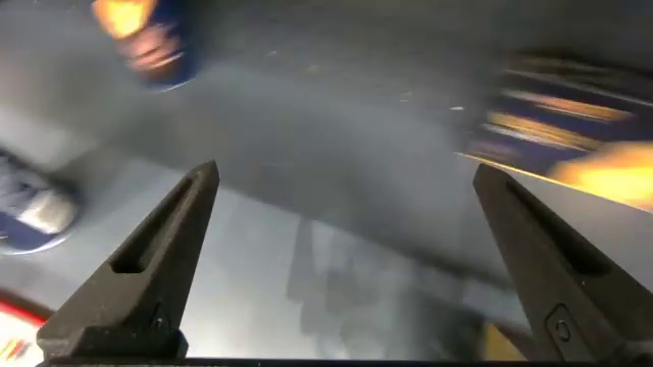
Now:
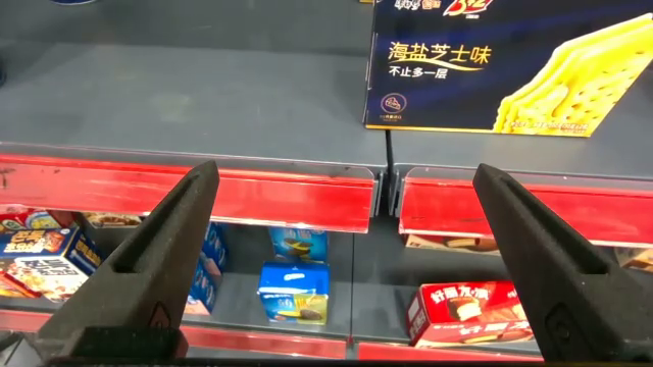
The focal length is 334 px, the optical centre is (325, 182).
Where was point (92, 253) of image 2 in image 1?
hidden
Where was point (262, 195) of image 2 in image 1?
out of view
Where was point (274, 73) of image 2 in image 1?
[344, 282]
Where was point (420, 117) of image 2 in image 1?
out of view
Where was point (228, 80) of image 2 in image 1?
[296, 278]
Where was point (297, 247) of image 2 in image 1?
hidden
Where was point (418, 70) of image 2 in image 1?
out of view
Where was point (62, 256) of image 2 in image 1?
hidden
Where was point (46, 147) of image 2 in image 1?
hidden
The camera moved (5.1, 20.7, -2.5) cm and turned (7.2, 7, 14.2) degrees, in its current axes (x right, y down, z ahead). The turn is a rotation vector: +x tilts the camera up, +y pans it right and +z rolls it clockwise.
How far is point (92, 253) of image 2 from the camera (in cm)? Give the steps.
Same point in image 1: hidden, so can't triangulate
Estimated depth ≈ 49.5 cm
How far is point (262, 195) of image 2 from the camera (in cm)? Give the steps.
Same point in image 1: out of view, so can't triangulate
Estimated depth ≈ 22.4 cm
